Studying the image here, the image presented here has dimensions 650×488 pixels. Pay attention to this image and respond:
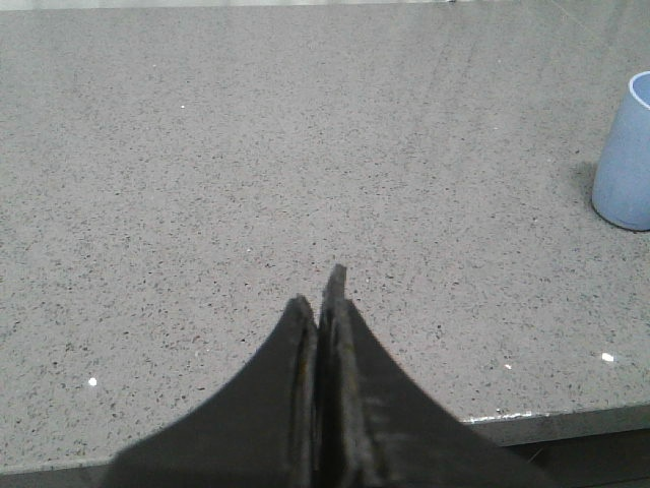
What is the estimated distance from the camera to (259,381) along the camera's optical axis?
0.08 m

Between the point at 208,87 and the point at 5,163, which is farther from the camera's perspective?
the point at 208,87

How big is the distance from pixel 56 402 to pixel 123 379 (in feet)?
0.12

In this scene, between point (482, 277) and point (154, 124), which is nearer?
point (482, 277)

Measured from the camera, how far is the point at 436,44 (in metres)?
0.65

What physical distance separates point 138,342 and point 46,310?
0.236 feet

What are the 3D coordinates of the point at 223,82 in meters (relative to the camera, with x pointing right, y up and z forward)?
(-0.116, 0.158, 0.569)

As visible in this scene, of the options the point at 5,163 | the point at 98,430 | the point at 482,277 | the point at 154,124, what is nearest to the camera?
the point at 98,430

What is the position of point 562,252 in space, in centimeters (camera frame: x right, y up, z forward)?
(18.0, -2.4, 38.3)

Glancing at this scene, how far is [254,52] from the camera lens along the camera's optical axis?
0.63 m

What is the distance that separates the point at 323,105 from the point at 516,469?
50.2 centimetres

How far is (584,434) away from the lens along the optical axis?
0.30 metres

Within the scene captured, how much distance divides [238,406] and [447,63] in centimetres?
60.8

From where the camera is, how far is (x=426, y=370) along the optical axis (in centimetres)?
30.8

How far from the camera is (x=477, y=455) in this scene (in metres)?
0.06

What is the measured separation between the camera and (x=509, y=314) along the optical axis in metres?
0.34

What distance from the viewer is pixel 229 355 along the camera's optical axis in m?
0.31

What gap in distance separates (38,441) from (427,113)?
0.44m

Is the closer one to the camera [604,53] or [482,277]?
[482,277]

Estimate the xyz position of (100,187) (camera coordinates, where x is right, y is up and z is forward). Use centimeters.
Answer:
(-19.4, 2.9, 43.1)

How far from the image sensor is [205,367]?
30.6cm

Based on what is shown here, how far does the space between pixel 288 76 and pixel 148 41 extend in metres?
0.20

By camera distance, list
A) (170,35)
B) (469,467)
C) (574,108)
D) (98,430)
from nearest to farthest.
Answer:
1. (469,467)
2. (98,430)
3. (574,108)
4. (170,35)
